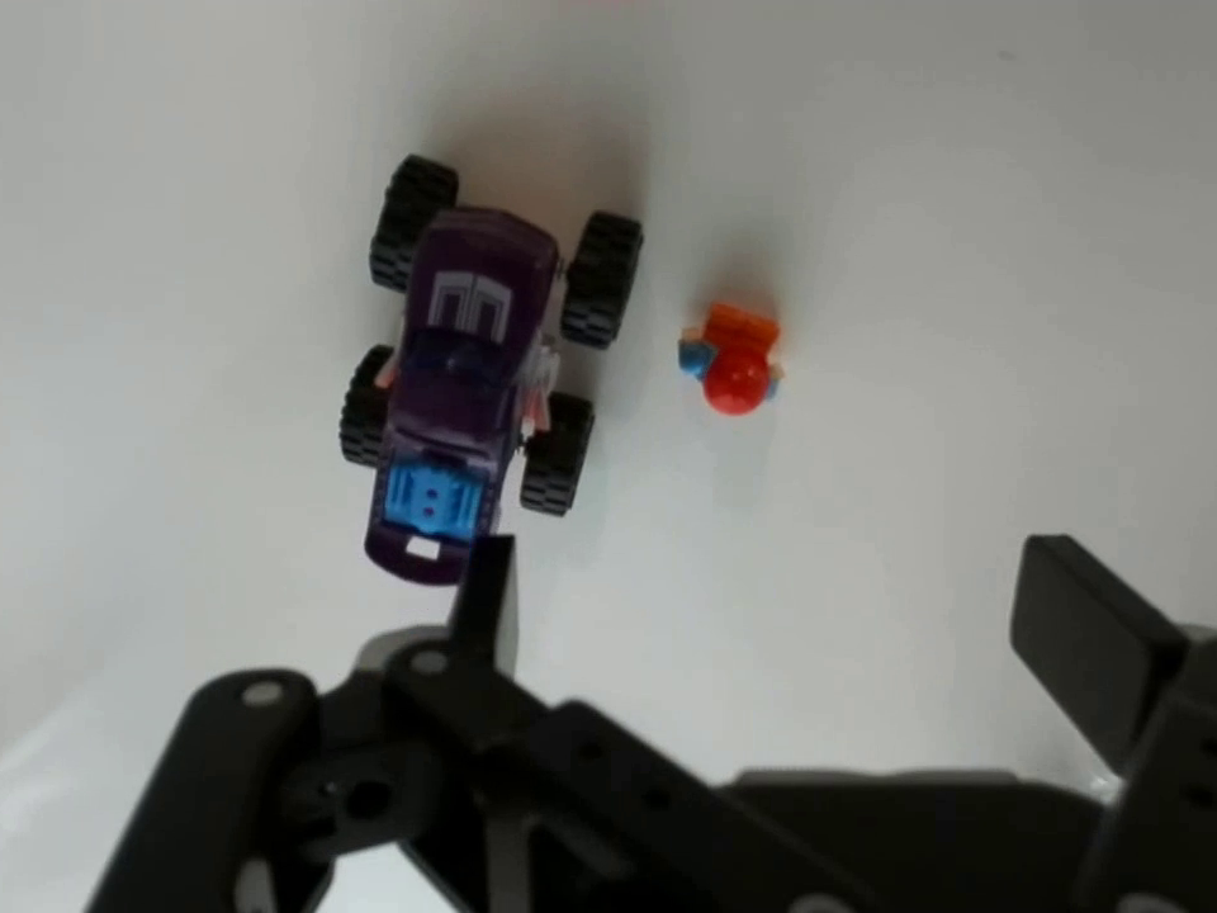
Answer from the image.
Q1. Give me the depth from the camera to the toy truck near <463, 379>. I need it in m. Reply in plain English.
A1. The camera is separated from the toy truck near <463, 379> by 0.179 m.

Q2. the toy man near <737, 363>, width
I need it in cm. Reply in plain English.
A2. The real-world width of the toy man near <737, 363> is close to 2.2 cm.

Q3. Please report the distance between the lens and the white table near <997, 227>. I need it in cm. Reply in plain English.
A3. In camera coordinates, the white table near <997, 227> has a depth of 20.2 cm.

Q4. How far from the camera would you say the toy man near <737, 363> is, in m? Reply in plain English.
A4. From where the picture was taken, the toy man near <737, 363> is about 0.209 m away.

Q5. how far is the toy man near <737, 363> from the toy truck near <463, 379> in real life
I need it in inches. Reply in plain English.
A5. The toy truck near <463, 379> and the toy man near <737, 363> are 2.6 in apart.

